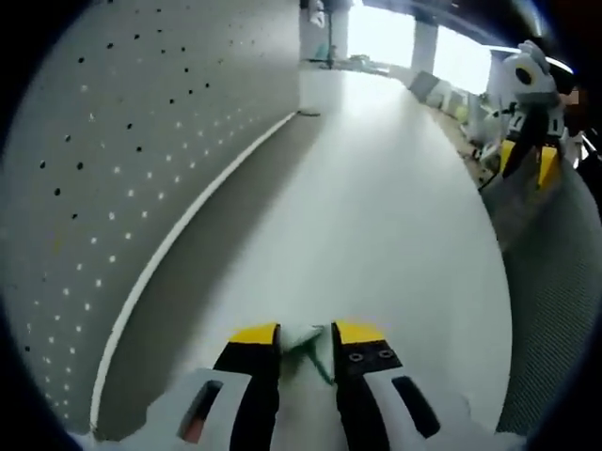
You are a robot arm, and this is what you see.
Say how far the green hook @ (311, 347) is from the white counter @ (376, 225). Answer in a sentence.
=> In the real scene, the green hook @ (311, 347) and the white counter @ (376, 225) are separated by 129 millimetres, point to point.
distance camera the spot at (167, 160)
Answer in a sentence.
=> Measured from the camera, the spot at (167, 160) is 150 millimetres away.
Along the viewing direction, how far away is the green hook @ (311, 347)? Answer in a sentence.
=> In this image, the depth of the green hook @ (311, 347) is roughly 123 millimetres.
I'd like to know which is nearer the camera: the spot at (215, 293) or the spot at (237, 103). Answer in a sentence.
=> From the camera's viewpoint, the closer of the spot at (215, 293) and the spot at (237, 103) is the spot at (215, 293).
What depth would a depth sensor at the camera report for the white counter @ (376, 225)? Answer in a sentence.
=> From the lens, the white counter @ (376, 225) is about 192 millimetres away.
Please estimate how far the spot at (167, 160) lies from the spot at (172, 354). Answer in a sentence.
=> The distance of the spot at (167, 160) from the spot at (172, 354) is about 173 millimetres.
